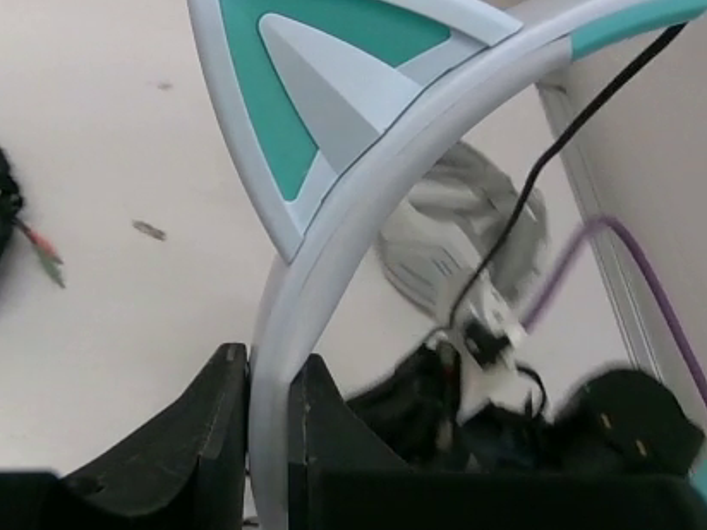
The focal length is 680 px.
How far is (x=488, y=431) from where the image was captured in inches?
16.23

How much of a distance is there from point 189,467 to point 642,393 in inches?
14.08

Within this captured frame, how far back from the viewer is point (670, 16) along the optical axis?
0.11m

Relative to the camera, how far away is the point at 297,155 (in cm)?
11.0

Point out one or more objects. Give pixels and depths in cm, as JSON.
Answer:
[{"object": "pale headband", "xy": [436, 93], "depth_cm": 10.8}, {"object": "pointed cat ear", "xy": [318, 59], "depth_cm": 10.6}]

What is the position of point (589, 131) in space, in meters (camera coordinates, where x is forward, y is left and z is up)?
(0.996, -0.335, 0.190)

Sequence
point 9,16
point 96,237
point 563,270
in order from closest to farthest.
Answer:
point 96,237 < point 9,16 < point 563,270

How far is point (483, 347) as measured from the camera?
38.8cm

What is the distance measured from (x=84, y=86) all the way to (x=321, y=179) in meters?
0.60

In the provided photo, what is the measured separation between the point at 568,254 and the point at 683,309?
16.3cm

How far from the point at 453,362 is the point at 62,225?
36.3 centimetres

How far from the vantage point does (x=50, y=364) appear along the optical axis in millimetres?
520

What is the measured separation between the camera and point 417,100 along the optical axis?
10.9 centimetres

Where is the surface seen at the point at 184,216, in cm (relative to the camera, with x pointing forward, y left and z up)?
(62.9, 16.0, 4.5)

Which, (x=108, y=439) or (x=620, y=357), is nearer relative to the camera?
(x=108, y=439)

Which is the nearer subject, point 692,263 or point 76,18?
point 76,18

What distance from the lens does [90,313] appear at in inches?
21.71

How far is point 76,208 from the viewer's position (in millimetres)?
584
